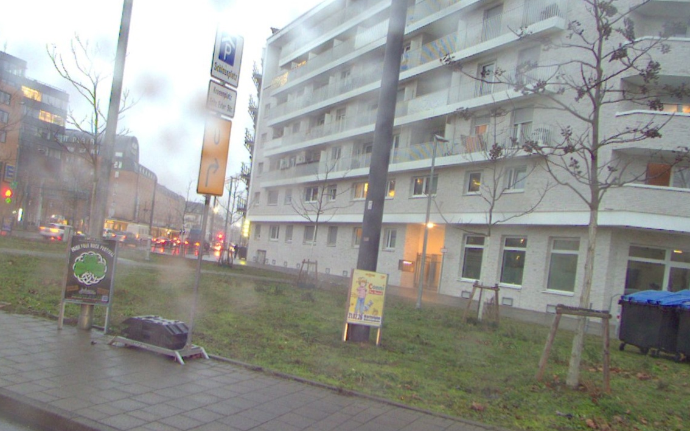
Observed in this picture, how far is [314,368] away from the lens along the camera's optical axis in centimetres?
754

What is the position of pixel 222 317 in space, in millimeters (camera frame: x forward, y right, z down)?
(11129, -2341, 1869)

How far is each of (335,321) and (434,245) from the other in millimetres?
26485

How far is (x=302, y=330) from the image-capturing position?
10.9 metres

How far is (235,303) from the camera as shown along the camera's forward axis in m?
14.0

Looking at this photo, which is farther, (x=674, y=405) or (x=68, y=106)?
(x=68, y=106)

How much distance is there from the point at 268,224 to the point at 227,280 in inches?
1412

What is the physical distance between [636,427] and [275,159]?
50.9m

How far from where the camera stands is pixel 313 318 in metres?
12.7

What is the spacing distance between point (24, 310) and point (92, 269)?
1.66 meters

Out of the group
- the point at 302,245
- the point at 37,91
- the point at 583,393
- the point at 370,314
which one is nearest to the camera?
the point at 583,393

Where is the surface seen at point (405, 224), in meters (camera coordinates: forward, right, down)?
(37.63, 3.59, 0.57)

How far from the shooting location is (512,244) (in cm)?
3164

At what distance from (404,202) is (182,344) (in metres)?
30.7

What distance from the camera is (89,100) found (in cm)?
1215

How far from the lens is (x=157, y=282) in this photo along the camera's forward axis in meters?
16.2

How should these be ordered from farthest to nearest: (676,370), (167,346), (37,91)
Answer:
(37,91) → (676,370) → (167,346)

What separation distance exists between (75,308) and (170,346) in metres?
3.30

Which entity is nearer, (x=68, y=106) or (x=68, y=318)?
(x=68, y=318)

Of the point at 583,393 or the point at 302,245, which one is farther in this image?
the point at 302,245

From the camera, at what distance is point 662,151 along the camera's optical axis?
7269 millimetres

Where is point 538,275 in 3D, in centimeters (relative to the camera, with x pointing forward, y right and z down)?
(2860, 869, 268)

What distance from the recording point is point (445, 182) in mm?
34248
